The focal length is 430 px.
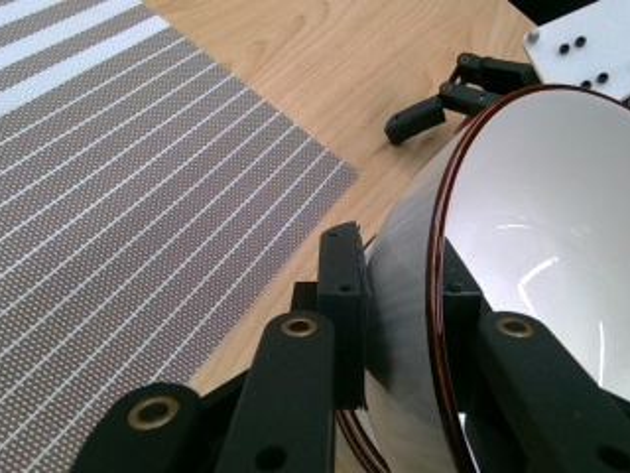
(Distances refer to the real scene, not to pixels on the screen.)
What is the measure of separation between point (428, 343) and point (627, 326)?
132mm

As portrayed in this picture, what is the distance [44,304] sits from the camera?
188 mm

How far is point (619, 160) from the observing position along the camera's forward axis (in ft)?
0.464

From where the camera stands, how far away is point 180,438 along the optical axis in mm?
54

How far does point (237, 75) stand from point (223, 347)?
172mm

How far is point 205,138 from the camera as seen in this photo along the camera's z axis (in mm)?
249

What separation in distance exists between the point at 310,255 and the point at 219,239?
50 mm

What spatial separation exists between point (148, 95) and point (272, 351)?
0.225 metres

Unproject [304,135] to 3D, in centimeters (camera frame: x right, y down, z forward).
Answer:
(-0.7, -6.5, 27.4)

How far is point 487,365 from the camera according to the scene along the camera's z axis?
0.065m

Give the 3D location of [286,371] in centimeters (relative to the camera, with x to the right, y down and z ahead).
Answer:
(-0.4, 2.0, 6.2)

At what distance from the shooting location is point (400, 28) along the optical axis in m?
0.358

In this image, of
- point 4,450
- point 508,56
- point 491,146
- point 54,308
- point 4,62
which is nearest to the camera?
point 491,146

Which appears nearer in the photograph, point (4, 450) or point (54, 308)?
point (4, 450)

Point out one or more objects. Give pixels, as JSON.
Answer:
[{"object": "bowl", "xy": [597, 237]}]

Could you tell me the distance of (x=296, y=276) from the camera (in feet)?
0.759

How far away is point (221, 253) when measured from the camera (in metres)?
0.223

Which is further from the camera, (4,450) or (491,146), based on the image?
(4,450)
